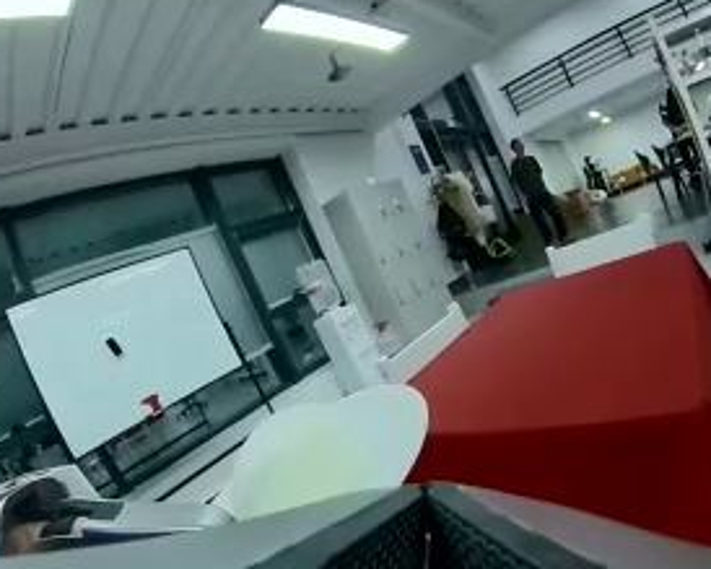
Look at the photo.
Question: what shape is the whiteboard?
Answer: Rectangular

Question: what is distance of the surface at (268, 115) to the camera
I need it in m. Just the number.
Answer: 3.78

Question: the surface at (240, 50) further from lens than the surface at (343, 313)
(Y/N)
Answer: N.

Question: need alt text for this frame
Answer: Tilted view of a large indoor room with a whiteboard, lockers and a table under a red cloth.

Question: Which of these is closer to the viewer: the surface at (107, 203) or the surface at (496, 258)?
Answer: surface at (107, 203)

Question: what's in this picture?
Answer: A tilted wrist-camera view of a bright workspace, with a red-covered table on the right, a whiteboard by the windows on the left, and a water dispenser, lockers and a standing person further back.

Question: Which is nearest the camera out of the red table at (613, 375) and the surface at (250, 29)?
Answer: red table at (613, 375)

